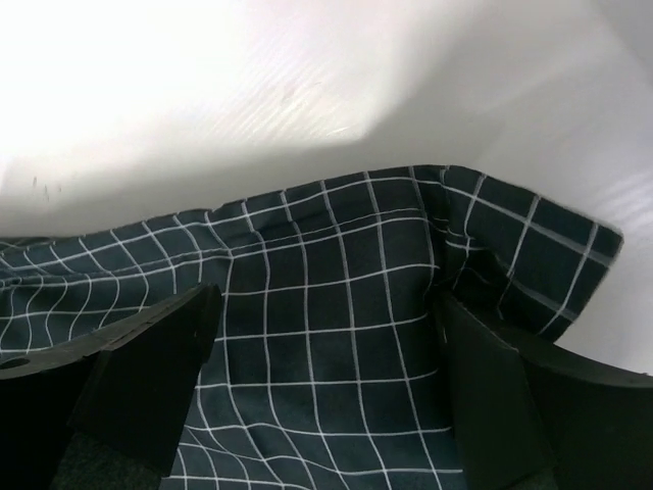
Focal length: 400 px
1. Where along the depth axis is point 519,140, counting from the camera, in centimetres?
16.7 centimetres from the camera.
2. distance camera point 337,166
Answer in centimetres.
Somewhere near 19.7 centimetres.
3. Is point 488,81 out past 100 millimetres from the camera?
yes
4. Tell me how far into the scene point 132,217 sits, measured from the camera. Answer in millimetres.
It's about 256 millimetres away.
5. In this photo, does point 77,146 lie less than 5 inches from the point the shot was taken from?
no
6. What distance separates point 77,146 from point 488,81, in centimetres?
Estimated: 24.1 centimetres.
